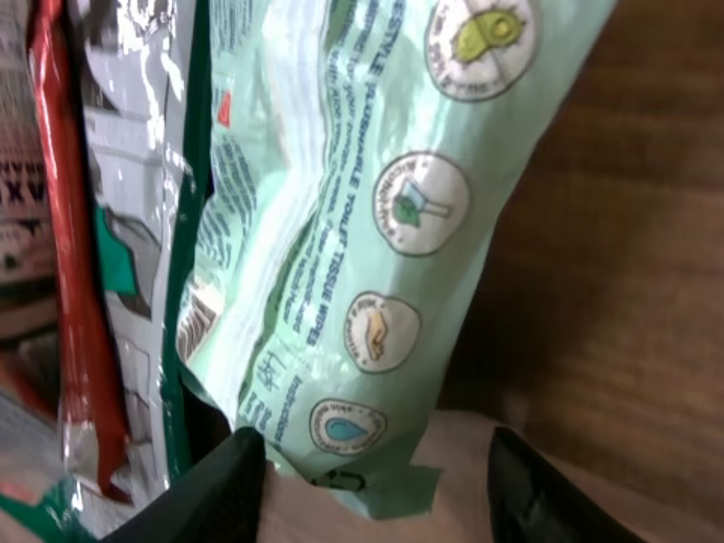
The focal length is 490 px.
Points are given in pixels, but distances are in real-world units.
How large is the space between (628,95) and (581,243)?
2.7cm

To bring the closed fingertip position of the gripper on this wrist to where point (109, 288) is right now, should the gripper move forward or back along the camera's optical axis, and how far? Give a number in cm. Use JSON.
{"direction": "forward", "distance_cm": 3.9}

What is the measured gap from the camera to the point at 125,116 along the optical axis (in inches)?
4.61

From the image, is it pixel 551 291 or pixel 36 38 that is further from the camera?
pixel 36 38

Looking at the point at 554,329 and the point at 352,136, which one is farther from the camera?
the point at 554,329

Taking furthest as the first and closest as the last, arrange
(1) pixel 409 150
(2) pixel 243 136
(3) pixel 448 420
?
(3) pixel 448 420, (2) pixel 243 136, (1) pixel 409 150

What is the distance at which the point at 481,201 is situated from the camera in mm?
65

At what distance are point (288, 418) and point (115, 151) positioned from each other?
8.1cm

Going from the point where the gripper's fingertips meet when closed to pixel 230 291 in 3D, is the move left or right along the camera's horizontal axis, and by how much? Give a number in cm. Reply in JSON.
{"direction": "left", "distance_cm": 2.9}

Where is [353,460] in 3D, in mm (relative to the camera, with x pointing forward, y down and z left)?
(84, 33, 1)

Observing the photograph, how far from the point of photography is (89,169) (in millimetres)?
129

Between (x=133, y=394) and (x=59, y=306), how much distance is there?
33 mm

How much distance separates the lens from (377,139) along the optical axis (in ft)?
0.21

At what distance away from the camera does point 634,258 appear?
86mm

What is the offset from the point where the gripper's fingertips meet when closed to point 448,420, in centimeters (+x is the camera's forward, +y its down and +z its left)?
(1.7, 0.0, -1.7)

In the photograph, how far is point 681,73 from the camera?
3.05 inches

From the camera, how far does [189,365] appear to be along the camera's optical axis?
110 millimetres

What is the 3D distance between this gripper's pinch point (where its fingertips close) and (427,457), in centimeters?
2.7

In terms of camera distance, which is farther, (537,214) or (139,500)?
(139,500)

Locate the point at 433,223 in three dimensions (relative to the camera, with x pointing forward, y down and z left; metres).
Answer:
(0.065, -0.006, -0.010)

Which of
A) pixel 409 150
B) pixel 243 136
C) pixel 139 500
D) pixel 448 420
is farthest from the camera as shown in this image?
pixel 139 500

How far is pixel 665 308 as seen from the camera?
84 millimetres

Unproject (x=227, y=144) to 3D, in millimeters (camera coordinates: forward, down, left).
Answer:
(94, -24, 26)

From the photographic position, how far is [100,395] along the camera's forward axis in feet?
0.46

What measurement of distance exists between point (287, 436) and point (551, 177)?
6.7cm

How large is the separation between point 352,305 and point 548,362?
48 millimetres

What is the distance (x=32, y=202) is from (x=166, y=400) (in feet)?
0.24
